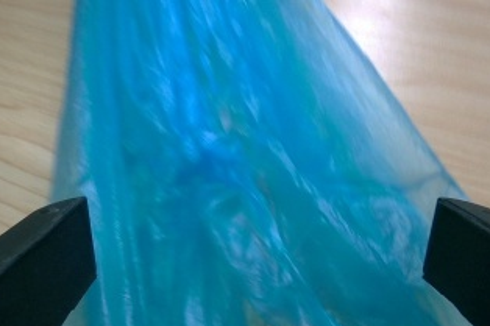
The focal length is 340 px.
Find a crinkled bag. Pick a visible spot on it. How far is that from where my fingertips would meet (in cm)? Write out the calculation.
Where the fingertips would meet: at (256, 206), depth ≈ 11.2 cm
Crinkled bag: at (244, 194), depth ≈ 14.4 cm
Ahead = object depth − fingertip depth = 14.4 − 11.2 = 3.2 cm
Right of the fingertips ≈ -0.3 cm
Down from the fingertips ≈ -0.3 cm
Straight-line distance = √(ahead² + right² + down²) = √(3.2² + (-0.3)² + (-0.3)²) = 3.2 cm
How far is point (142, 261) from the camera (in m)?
0.126
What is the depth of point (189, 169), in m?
0.149
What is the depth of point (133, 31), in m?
0.189
